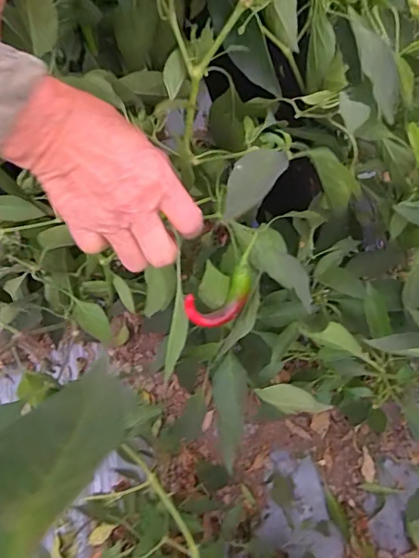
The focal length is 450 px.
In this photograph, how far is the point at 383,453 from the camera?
68.5 cm

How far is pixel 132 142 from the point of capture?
0.935ft

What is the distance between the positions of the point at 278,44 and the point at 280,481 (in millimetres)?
585

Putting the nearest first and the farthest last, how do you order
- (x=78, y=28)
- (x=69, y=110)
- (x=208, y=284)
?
(x=69, y=110)
(x=208, y=284)
(x=78, y=28)

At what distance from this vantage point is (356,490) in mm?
662

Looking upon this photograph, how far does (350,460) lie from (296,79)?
548 mm

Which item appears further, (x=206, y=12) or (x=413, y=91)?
(x=206, y=12)

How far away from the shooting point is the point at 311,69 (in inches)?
14.93

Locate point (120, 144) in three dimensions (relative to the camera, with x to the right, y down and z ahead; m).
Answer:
(-0.056, -0.085, 0.281)

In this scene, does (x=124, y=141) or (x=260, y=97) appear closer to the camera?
(x=124, y=141)

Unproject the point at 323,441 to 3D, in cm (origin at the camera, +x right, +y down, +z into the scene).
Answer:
(17.6, 25.1, 69.3)

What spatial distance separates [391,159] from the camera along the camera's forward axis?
0.411 metres

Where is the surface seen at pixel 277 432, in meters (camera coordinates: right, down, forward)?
(0.108, 0.244, 0.709)

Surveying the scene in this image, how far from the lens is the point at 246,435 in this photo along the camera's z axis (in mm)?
716

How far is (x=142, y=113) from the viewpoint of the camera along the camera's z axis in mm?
342

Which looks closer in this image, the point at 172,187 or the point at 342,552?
the point at 172,187

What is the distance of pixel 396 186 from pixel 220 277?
0.648 ft

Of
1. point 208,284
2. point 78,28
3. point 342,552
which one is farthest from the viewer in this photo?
point 342,552

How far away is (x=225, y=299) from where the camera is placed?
36.7cm

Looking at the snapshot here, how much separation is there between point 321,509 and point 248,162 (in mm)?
574

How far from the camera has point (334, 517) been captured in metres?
0.654

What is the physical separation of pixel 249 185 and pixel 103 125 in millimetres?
101

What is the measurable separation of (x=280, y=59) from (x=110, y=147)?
200mm
